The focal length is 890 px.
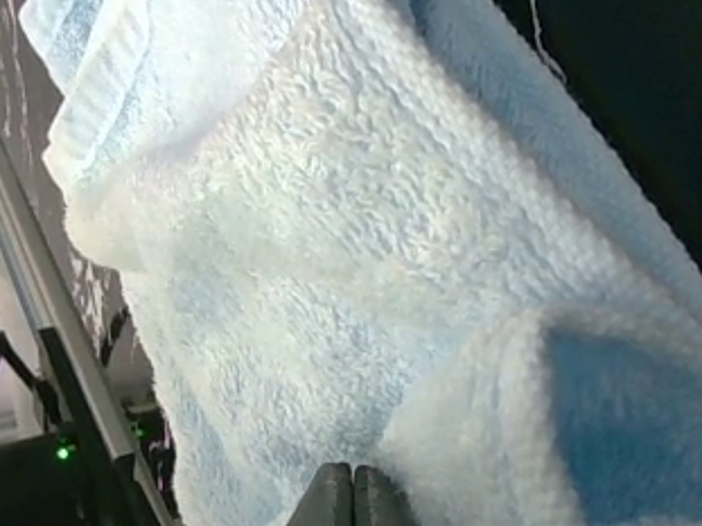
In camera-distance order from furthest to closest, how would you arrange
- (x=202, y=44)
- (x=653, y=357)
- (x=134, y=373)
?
(x=134, y=373) > (x=202, y=44) > (x=653, y=357)

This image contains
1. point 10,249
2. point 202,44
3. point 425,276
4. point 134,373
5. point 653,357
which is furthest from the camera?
point 10,249

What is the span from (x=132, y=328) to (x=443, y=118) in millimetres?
268

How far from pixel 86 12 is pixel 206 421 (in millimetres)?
127

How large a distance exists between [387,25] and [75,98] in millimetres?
151

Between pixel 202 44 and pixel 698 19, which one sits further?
pixel 202 44

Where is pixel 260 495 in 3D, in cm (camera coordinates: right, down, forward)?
(-1.7, 4.5, 16.7)

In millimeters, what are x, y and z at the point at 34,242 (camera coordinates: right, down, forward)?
(-189, -11, 536)

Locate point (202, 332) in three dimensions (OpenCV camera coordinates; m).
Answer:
(-0.029, 0.014, 0.173)

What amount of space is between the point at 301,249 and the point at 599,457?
5.6cm

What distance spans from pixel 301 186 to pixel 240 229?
21mm

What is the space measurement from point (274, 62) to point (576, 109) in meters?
0.044

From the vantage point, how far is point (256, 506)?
171mm

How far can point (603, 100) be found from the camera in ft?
0.365

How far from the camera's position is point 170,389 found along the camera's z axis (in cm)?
19.3

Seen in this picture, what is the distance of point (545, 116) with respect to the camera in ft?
0.369

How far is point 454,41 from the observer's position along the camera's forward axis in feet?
0.396

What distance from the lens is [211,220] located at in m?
0.151

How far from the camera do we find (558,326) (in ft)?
0.321

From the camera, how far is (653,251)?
101 mm

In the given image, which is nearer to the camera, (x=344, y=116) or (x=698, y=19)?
(x=698, y=19)

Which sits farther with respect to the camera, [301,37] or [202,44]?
[202,44]

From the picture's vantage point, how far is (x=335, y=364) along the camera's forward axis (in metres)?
0.138
